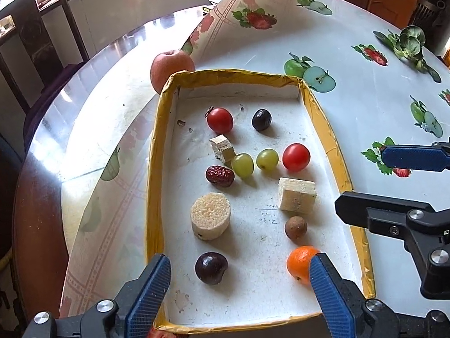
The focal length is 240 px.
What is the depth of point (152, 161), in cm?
21.0
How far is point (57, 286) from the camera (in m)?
0.22
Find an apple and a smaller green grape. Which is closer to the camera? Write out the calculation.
Apple: pixel (172, 61), depth ~ 28.5 cm
Smaller green grape: pixel (243, 162), depth ~ 24.8 cm
Comparison: 24.8 < 28.5
Closer: smaller green grape
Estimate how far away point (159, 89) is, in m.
0.31
